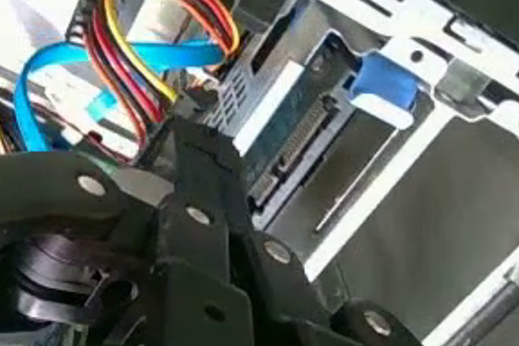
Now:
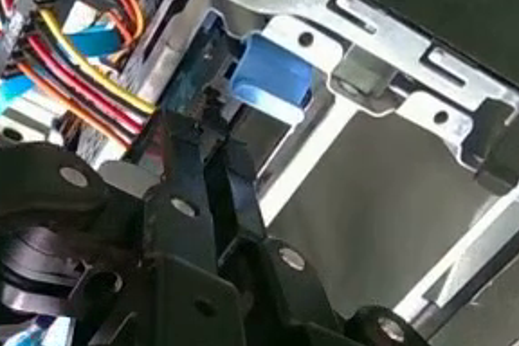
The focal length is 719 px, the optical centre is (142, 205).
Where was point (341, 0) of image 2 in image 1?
[455, 26]
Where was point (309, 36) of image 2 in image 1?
[419, 54]
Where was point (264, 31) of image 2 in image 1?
[381, 49]
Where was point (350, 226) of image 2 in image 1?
[416, 220]
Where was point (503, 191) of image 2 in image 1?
out of view
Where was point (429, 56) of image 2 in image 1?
out of view
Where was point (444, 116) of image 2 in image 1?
out of view
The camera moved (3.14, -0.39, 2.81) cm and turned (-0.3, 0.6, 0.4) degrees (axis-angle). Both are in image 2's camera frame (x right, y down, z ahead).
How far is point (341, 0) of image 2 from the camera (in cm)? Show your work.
In image 1: (455, 26)
Lens distortion: small
Without the rotation = (455, 26) rotated by (0.3, -0.6, -0.4) degrees = (445, 21)
Disparity in x = 445 - 341 = 104 px
Pixels from centre = 445 - 142 = 303 px
Depth = (focal length * move right - pixels from centre * move ahead) / disparity = (719 * 3.14 - 303 * 2.81) / 104 = (2257.66 - 851.43) / 104 = 1406.23 / 104 = 13.5 cm
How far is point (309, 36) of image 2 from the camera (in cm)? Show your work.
In image 1: (419, 54)
Lens distortion: small
Without the rotation = (419, 54) rotated by (0.3, -0.6, -0.4) degrees = (410, 49)
Disparity in x = 410 - 309 = 101 px
Pixels from centre = 410 - 142 = 268 px
Depth = (focal length * move right - pixels from centre * move ahead) / disparity = (719 * 3.14 - 268 * 2.81) / 101 = (2257.66 - 753.08) / 101 = 1504.58 / 101 = 14.9 cm
